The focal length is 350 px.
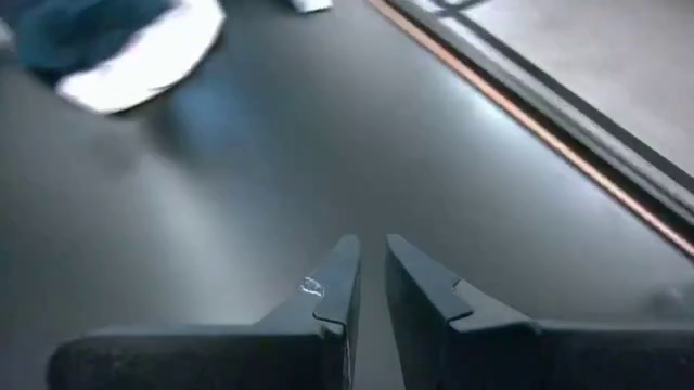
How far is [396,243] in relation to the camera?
0.317 feet

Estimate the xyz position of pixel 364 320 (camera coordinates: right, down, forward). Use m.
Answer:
(0.017, 0.100, 0.284)

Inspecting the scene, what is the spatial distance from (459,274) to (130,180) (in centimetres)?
32.9

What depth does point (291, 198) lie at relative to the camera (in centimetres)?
34.1

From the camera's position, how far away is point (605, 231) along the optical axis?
317mm

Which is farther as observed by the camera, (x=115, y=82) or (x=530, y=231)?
(x=115, y=82)

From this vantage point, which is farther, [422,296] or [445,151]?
[445,151]

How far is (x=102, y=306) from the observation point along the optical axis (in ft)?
0.955

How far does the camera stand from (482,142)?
371 millimetres

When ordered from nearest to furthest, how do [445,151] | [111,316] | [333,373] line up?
1. [333,373]
2. [111,316]
3. [445,151]

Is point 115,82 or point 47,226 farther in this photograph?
point 115,82

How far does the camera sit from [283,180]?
1.150 ft

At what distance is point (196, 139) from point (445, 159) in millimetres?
264

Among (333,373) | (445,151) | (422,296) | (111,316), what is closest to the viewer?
(333,373)

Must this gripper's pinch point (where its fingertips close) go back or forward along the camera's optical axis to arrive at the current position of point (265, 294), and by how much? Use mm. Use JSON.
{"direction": "forward", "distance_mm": 186}

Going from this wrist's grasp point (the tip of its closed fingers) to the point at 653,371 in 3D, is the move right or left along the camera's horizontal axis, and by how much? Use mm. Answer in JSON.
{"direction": "right", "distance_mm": 21}

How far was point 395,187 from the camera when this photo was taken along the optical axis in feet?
1.132

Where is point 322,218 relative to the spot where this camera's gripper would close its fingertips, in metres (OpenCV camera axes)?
(-0.031, 0.002, 0.221)

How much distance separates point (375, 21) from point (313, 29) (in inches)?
3.33

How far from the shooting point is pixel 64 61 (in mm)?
406

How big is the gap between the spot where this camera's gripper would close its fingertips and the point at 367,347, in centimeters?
19.2

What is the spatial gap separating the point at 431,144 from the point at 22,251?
40.2cm

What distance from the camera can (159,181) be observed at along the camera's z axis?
351 millimetres

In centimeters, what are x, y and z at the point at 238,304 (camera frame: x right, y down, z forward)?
(-8.8, 9.0, 29.1)

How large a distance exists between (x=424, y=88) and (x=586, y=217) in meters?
0.215

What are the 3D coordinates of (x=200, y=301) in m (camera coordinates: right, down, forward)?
(-0.120, 0.088, 0.292)

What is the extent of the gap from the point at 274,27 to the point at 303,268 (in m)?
0.338
